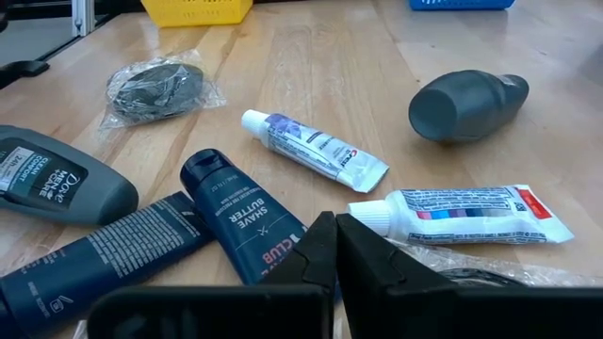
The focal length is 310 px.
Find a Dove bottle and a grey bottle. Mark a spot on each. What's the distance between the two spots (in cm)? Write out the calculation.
Dove bottle: at (57, 184), depth ≈ 16.2 cm
Grey bottle: at (467, 104), depth ≈ 17.4 cm
Difference in the image plane ≈ 23.0 cm
Depth difference = 17.4 − 16.2 = 1.2 cm
Distance = √(difference in the image plane² + depth difference²) = √(23.0² + 1.2²) = 23.0 cm
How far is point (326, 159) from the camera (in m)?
0.184
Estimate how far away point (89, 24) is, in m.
0.450
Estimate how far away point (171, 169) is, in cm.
20.7
